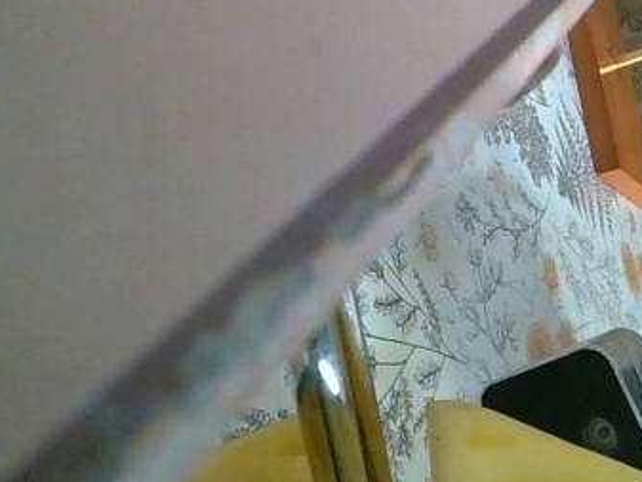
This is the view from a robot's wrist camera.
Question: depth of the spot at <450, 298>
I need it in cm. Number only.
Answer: 27.8

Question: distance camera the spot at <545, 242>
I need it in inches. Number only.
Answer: 15.0

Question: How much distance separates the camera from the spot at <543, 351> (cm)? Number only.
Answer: 34.2

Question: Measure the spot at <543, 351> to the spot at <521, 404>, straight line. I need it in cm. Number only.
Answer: 15.5

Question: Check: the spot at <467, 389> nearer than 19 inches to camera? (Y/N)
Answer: Y

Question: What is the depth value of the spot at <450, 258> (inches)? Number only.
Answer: 11.2

